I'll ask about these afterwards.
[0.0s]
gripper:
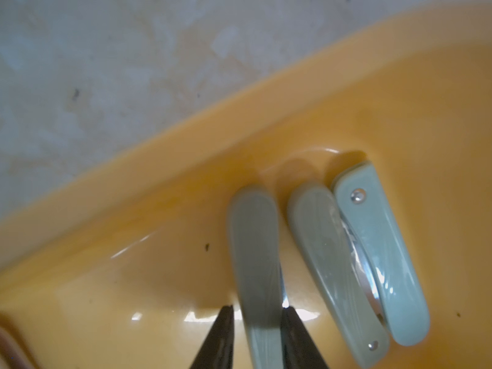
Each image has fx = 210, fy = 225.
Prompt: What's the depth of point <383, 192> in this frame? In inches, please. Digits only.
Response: 3.7

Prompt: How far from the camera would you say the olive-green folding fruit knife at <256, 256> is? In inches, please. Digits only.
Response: 3.1

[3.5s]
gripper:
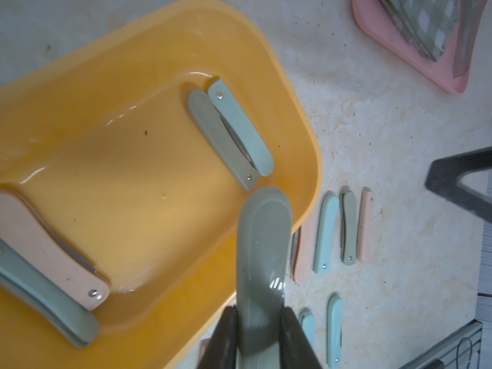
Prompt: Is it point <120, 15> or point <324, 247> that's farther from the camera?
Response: point <324, 247>

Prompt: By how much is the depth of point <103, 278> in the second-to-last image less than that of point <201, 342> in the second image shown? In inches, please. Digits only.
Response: 4.5

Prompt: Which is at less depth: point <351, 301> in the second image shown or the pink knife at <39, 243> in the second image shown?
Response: pink knife at <39, 243> in the second image shown

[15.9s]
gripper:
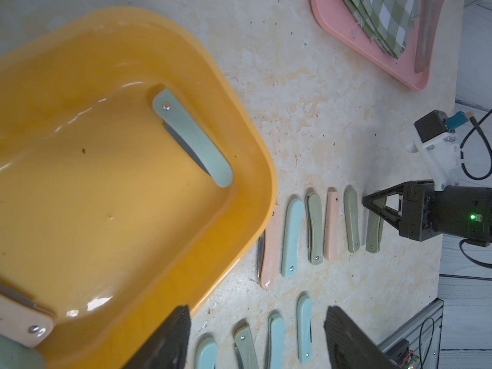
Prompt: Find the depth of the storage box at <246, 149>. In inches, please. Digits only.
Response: 7.2

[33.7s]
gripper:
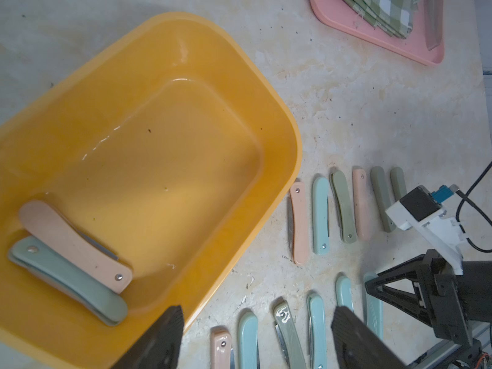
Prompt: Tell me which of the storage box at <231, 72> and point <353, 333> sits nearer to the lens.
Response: point <353, 333>

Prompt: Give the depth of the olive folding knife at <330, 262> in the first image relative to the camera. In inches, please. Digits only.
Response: 3.7

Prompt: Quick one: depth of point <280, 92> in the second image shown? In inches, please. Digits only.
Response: 6.6

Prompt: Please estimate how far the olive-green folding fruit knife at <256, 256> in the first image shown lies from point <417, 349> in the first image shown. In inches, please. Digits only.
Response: 4.5

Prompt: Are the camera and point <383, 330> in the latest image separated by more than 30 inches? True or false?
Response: False.

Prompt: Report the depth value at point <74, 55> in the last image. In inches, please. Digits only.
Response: 7.6

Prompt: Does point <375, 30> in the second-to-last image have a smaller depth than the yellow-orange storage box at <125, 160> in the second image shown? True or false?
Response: False.

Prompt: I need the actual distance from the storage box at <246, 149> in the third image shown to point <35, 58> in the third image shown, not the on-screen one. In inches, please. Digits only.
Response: 5.2

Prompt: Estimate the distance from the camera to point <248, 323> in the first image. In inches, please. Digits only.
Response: 3.2

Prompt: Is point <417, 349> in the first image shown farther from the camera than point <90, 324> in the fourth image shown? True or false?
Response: False.

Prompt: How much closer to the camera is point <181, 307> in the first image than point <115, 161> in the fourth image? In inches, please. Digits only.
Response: 3.9

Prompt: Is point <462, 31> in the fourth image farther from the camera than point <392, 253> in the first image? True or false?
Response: True.

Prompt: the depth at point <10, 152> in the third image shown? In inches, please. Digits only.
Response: 5.5

